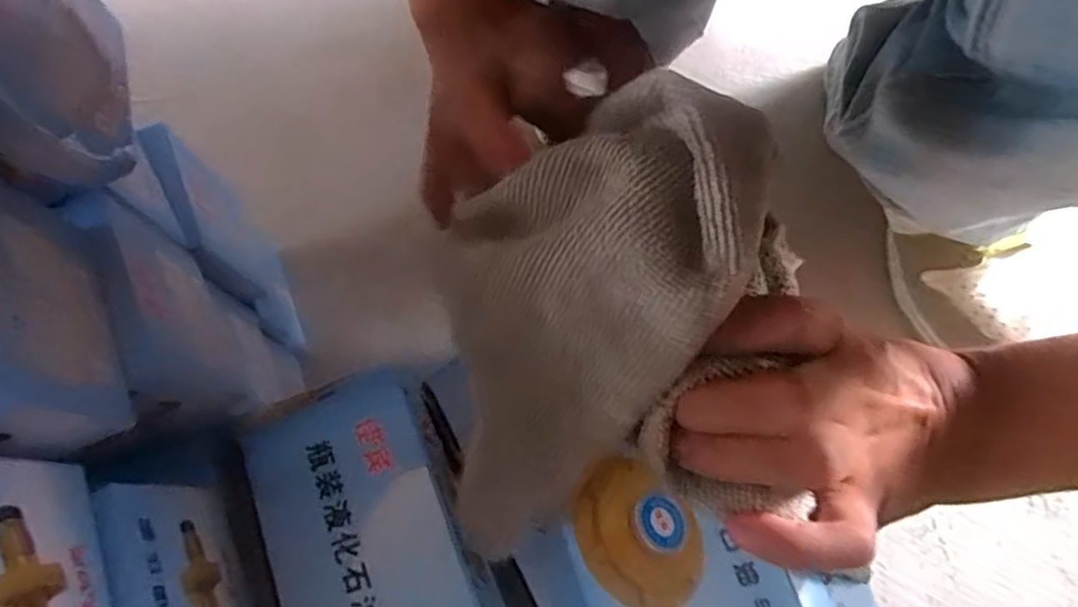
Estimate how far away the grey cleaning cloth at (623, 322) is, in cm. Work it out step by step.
Edges: (759, 112), (480, 553)
Real size ≈ 16.7 cm
Apparent size = √((759 - 480)² + (553 - 112)²) = 522 px
Focal length ≈ 670 px
Distance from the camera = focal length · real size / apparent size = 670 · 16.7 / 522 = 21.4 cm
